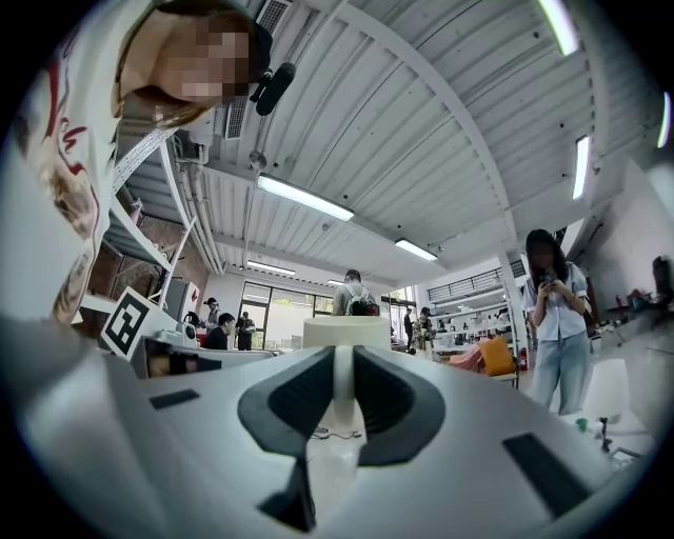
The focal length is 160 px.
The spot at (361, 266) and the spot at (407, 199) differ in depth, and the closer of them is the spot at (407, 199).
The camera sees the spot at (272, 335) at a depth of 16.3 ft.
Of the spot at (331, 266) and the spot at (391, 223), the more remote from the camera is the spot at (331, 266).
